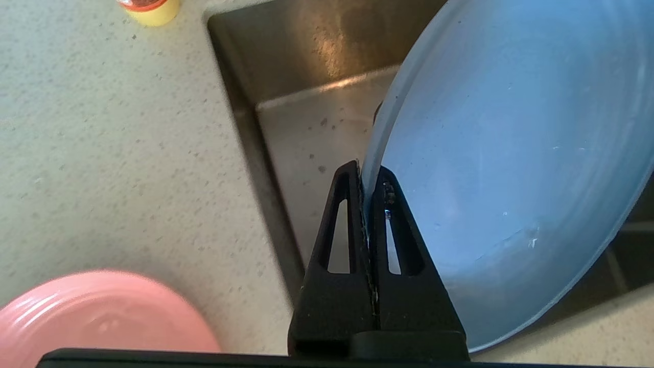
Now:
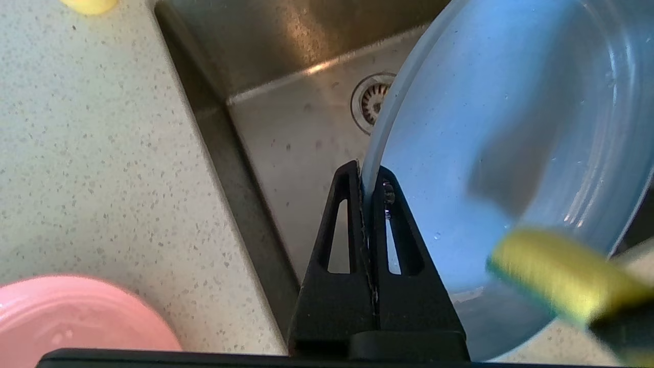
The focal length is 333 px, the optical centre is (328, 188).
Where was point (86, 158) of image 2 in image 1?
[137, 161]
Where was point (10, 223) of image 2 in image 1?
[67, 216]
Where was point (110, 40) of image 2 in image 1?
[166, 51]
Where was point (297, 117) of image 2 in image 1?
[322, 128]
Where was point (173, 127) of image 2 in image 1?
[220, 140]
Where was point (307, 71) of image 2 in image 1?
[335, 85]
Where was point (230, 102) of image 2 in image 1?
[259, 108]
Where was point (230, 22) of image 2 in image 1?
[272, 37]
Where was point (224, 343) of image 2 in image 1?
[253, 344]
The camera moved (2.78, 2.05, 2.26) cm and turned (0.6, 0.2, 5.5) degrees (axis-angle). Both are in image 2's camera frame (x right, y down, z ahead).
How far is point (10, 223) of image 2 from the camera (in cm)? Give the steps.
Same point in image 1: (67, 216)
Lens distortion: small
Without the rotation = (67, 216) rotated by (-0.6, -0.2, -5.5) degrees = (69, 245)
Parallax in x = 69 - 10 = 59 px
Pixels from centre = 69 - 328 = -259 px
Depth = (focal length * move right - pixels from centre * move ahead) / parallax = (333 * 2.78 - (-259) * 2.26) / 59 = (925.74 - (-585.34)) / 59 = 1511.08 / 59 = 25.6 cm
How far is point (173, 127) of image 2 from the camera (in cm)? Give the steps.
Same point in image 1: (220, 140)
Lens distortion: small
Without the rotation = (220, 140) rotated by (-0.6, -0.2, -5.5) degrees = (215, 154)
Parallax in x = 215 - 173 = 42 px
Pixels from centre = 215 - 328 = -113 px
Depth = (focal length * move right - pixels from centre * move ahead) / parallax = (333 * 2.78 - (-113) * 2.26) / 42 = (925.74 - (-255.38)) / 42 = 1181.12 / 42 = 28.1 cm
